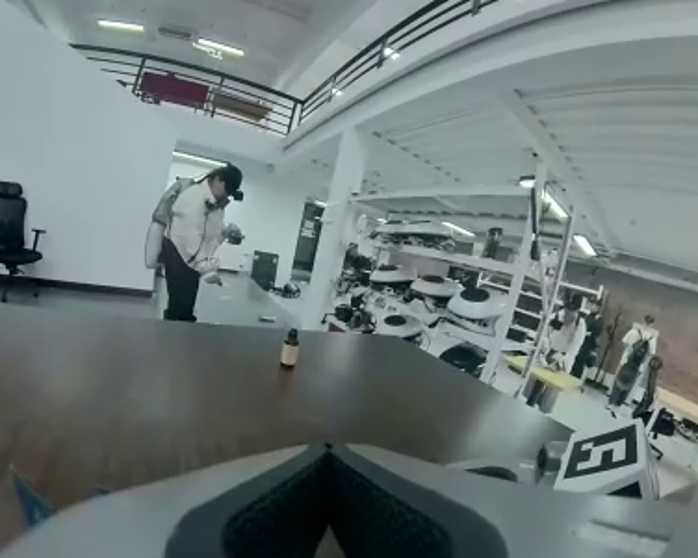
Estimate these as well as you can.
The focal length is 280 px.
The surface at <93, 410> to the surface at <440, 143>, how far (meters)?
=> Roughly 3.85m.
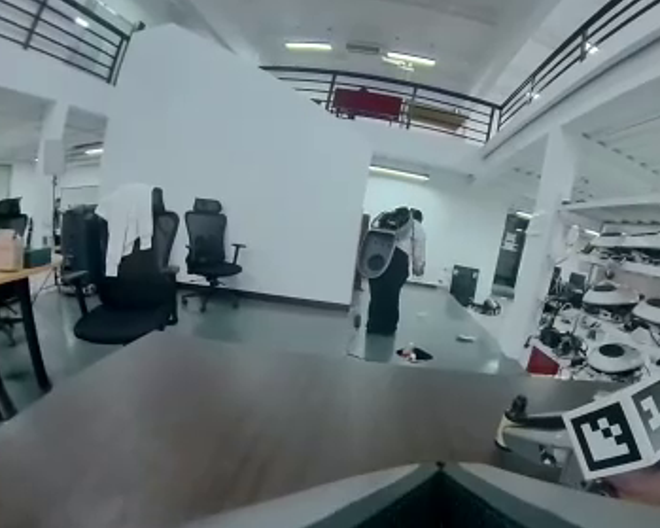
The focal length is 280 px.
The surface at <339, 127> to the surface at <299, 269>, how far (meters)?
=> Roughly 1.73m.
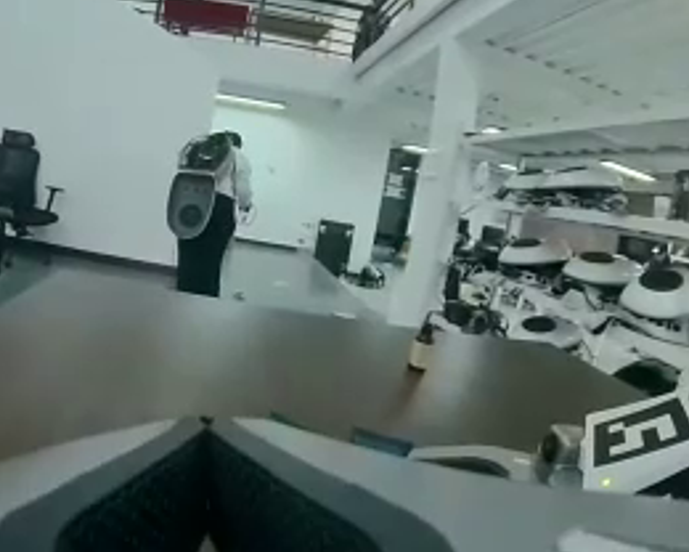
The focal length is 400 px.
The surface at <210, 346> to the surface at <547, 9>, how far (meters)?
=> Roughly 2.83m.
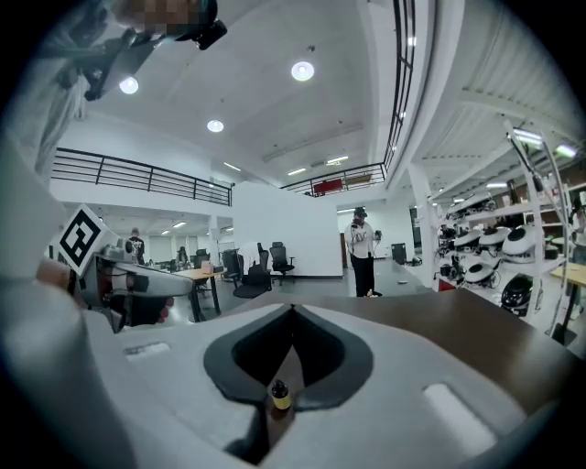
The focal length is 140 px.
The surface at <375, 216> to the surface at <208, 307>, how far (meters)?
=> Roughly 5.95m.
